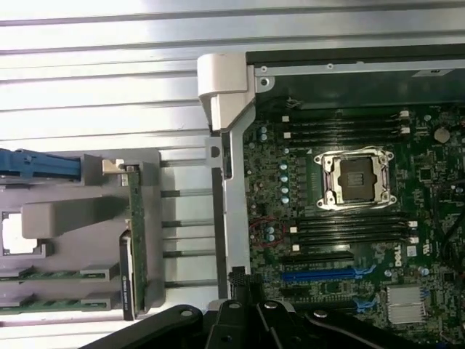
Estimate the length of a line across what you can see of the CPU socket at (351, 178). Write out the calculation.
True size ≈ 8.3 cm
Edge pixels: (323, 181), (388, 176)
Size in the image = sqrt((388 - 323)^2 + (181 - 176)^2) = 65 px
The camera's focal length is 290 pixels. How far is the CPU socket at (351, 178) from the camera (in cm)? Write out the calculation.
Depth = focal length * true size / size in the image = 290 * 8.3 / 65 = 37.0 cm
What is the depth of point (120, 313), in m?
0.37
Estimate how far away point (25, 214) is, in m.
0.23
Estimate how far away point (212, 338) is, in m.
0.08
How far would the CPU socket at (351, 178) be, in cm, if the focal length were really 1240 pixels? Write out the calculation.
Depth = focal length * true size / size in the image = 1240 * 8.3 / 65 = 158.3 cm
